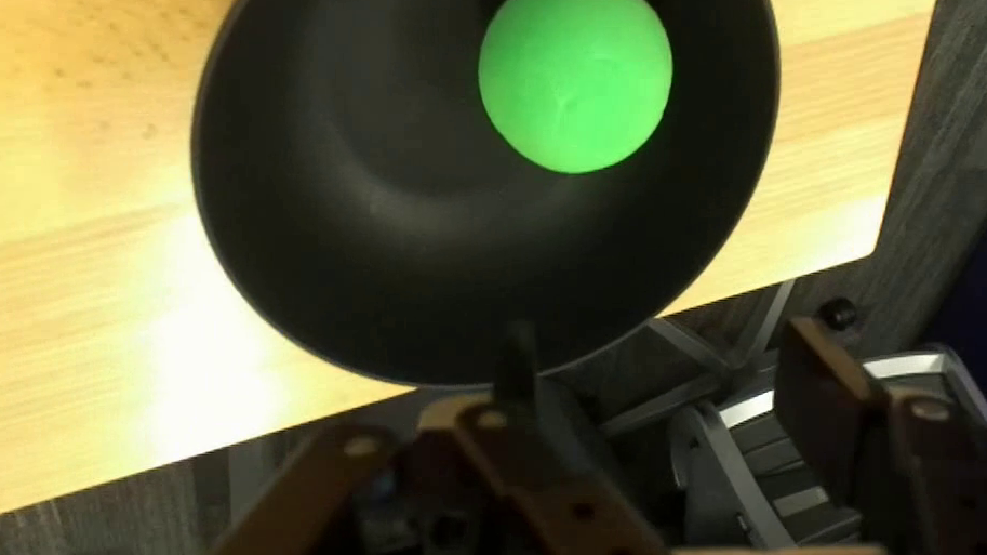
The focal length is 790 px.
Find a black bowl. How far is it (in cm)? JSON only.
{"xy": [400, 240], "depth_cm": 29.7}
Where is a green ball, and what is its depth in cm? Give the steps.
Pixel: (573, 51)
Edge pixels: (506, 0), (646, 140)
Apparent size = √((646 - 506)² + (140 - 0)²) = 198 px
Physical size ≈ 5.7 cm
Distance from the camera = focal length · physical size / apparent size = 790 · 5.7 / 198 = 22.7 cm
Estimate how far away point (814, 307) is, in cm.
182.1
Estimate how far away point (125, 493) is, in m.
1.575
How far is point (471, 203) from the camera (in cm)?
30.3
